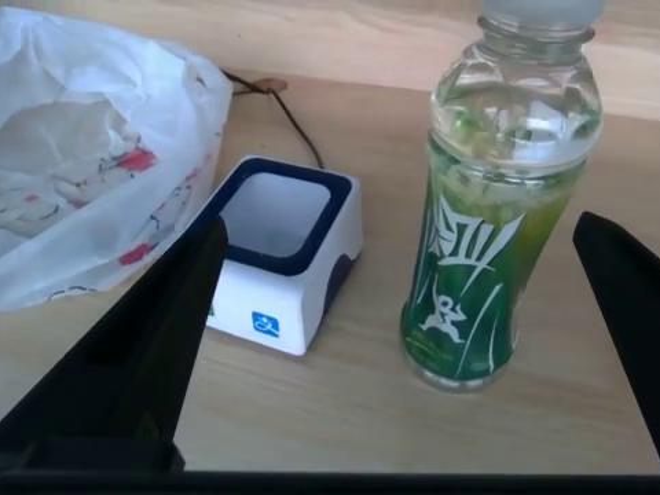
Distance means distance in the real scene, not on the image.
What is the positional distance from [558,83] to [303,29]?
485 millimetres

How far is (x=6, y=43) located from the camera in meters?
0.45

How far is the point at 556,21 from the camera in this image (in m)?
0.14

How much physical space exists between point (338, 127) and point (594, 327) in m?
0.34

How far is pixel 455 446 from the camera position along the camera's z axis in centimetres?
24.9

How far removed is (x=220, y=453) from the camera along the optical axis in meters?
0.26

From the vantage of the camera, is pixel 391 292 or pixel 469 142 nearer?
pixel 469 142

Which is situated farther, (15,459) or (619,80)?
(619,80)

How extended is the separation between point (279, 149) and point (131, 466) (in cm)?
44.6

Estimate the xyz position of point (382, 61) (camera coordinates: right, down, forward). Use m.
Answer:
(0.067, -0.235, 0.564)

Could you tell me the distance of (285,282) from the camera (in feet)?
0.86

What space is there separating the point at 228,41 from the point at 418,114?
28.0 cm

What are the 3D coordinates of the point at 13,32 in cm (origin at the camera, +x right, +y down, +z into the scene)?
(-29.3, -20.1, 44.6)

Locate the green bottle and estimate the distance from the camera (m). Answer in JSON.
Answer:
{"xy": [497, 235], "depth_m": 0.181}

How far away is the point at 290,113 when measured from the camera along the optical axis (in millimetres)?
543

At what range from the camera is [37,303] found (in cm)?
32.3

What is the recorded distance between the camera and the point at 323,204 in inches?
12.06

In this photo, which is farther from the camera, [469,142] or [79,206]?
[79,206]
